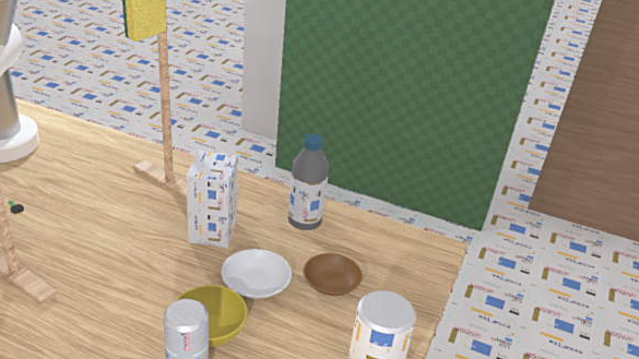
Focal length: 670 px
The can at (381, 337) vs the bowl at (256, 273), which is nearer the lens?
can
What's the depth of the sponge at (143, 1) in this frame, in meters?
0.955
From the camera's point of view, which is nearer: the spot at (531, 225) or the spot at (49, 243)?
spot at (49, 243)
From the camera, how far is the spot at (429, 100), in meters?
2.204
